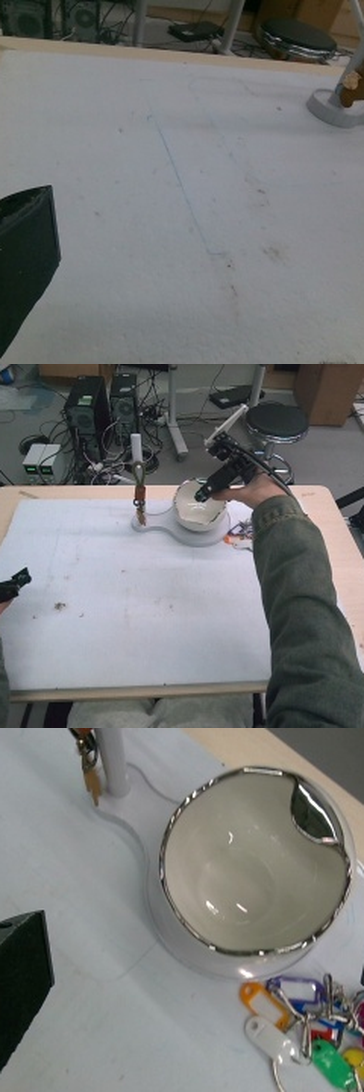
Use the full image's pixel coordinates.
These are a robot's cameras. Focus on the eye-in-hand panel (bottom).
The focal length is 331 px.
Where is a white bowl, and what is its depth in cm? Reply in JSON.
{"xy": [252, 871], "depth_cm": 28.9}
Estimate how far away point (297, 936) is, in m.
0.21
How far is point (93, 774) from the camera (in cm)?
24.9
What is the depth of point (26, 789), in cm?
31.9
